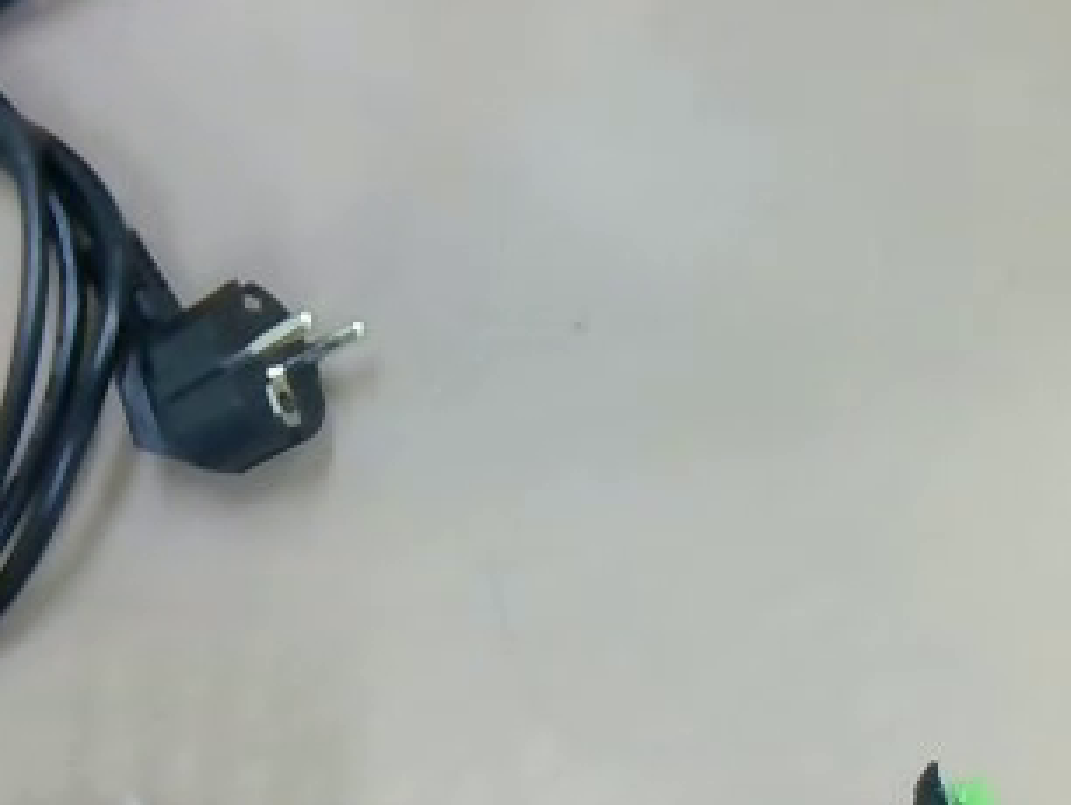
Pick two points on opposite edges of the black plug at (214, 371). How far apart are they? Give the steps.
Real span ≈ 4.3 cm
Opposite edges: (138, 343), (325, 413)
Span in pixels = sqrt((325 - 138)^2 + (413 - 343)^2) = 200 px
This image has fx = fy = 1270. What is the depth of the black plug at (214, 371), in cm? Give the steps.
Depth = focal length * real span / span in pixels = 1270 * 4.3 / 200 = 27.3 cm
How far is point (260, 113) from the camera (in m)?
0.280
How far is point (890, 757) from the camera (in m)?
0.278
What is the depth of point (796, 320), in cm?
27.6
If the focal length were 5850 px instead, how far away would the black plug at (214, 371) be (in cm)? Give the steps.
Depth = focal length * real span / span in pixels = 5850 * 4.3 / 200 = 125.8 cm
